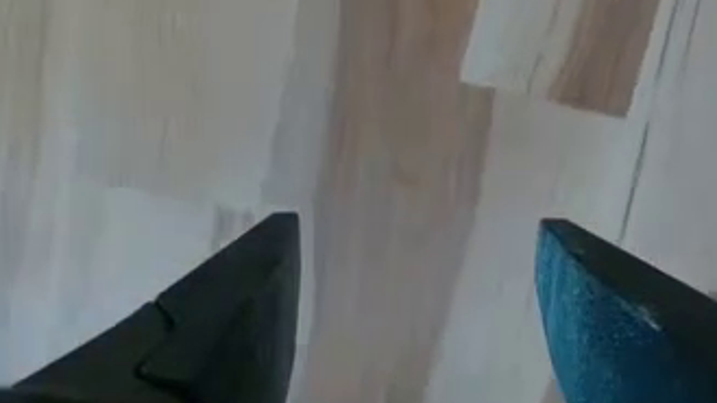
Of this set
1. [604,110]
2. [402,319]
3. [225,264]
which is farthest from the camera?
[402,319]

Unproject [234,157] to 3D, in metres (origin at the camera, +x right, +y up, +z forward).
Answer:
(-0.034, 0.012, 0.193)

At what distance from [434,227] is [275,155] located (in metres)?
0.047

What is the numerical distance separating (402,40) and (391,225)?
0.050 metres

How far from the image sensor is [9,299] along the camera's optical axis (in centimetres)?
21.1

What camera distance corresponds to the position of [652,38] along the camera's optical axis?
175 millimetres

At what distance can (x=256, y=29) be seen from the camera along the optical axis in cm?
18.3

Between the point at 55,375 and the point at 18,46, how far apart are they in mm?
153

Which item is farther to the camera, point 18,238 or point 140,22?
point 18,238

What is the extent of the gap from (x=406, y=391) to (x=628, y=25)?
11.8 centimetres

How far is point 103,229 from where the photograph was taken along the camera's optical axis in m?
0.202

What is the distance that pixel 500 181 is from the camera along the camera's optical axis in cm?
18.9

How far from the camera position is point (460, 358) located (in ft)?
0.669

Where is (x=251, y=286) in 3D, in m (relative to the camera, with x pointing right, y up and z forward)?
(-0.012, -0.009, 0.081)

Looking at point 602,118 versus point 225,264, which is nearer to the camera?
point 225,264

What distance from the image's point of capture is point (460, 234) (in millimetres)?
194

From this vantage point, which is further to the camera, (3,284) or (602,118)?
(3,284)

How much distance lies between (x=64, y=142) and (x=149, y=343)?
0.145 metres

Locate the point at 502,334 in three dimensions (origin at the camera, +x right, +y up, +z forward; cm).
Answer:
(4.0, -3.7, 20.1)

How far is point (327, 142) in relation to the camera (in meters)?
0.189

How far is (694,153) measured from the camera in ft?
0.597

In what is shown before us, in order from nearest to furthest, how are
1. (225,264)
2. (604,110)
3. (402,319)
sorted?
1. (225,264)
2. (604,110)
3. (402,319)
